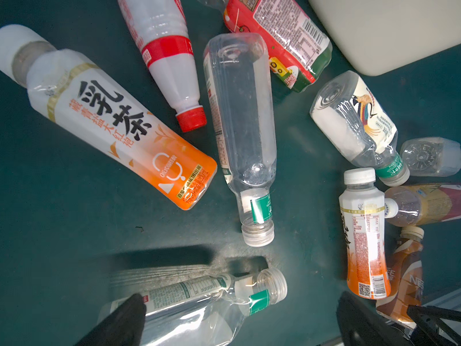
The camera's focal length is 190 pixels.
The side of the gripper that the orange-and-white milk tea bottle located at (117, 122) is on is the left.
The approach depth from the fingertips to the orange-and-white milk tea bottle located at (117, 122) is about 0.104 meters.
To face the orange-and-white milk tea bottle located at (117, 122) head-on, the arm should shift in its camera frame up.
